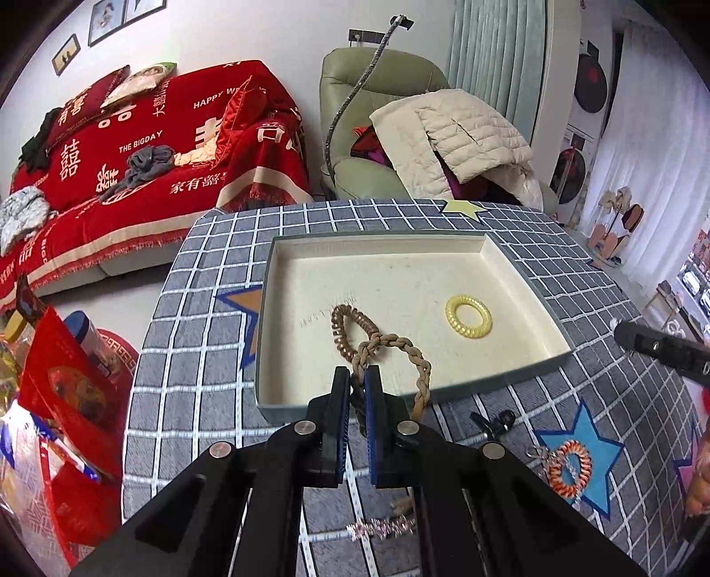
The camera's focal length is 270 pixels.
Is pixel x=427, y=301 out past 60 cm from the camera? Format: JSON

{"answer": false}

Camera-to-pixel x=548, y=165 range? Report lengths in centimetres. Format: JSON

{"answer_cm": 114.2}

What's the distance from my viewpoint to pixel x=434, y=290? Report lengths in centimetres. Format: JSON

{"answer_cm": 30.4}

How far does pixel x=524, y=196 lie from the point of view of this shot? Report lengths in centimetres. Format: JSON

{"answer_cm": 72.4}

what is distance between pixel x=434, y=290 and pixel x=427, y=301
Report lengths in centimetres. Format: JSON

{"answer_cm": 2.1}

What's the camera depth reading for pixel x=377, y=402? Report lengths in centimetres. Format: JSON

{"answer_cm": 9.3}

Given pixel x=278, y=237 and pixel x=259, y=381, return the one closer to the camera. Format: JSON

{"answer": "pixel x=259, y=381"}

